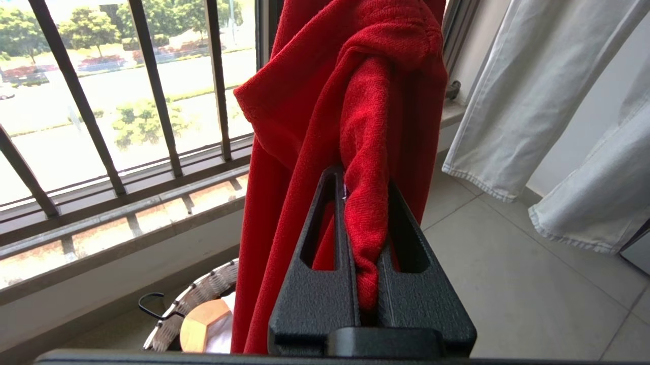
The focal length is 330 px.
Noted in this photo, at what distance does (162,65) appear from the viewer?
0.668 metres

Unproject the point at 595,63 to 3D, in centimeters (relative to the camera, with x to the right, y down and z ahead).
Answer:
(45.0, -20.6, 54.5)

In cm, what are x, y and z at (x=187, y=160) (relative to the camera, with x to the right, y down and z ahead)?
(-35.3, -6.7, 84.5)

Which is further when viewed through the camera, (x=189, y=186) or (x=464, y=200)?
(x=464, y=200)

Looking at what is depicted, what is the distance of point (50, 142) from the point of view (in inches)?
25.10

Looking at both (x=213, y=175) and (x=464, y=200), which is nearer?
(x=213, y=175)

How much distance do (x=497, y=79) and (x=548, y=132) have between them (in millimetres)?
147

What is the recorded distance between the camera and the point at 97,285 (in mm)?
754

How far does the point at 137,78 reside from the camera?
0.657 m

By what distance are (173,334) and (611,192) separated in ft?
2.646

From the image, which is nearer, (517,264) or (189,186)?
(189,186)

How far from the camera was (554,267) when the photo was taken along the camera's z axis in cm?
115.4

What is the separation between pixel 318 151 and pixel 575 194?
2.185 feet

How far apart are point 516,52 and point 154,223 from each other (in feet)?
2.806

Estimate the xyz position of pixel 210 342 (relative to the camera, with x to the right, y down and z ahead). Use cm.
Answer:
(-19.4, 26.4, 55.4)

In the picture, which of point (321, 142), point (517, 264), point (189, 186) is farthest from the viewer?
point (517, 264)

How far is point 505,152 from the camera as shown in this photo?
0.706m

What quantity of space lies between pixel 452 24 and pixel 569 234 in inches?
31.21

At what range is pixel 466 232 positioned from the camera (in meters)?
1.223

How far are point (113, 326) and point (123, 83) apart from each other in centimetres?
62.1

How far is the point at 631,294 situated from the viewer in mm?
1110

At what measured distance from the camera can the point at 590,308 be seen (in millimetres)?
1052

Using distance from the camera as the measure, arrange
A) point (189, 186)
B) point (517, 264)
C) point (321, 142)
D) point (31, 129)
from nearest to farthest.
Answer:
1. point (321, 142)
2. point (31, 129)
3. point (189, 186)
4. point (517, 264)
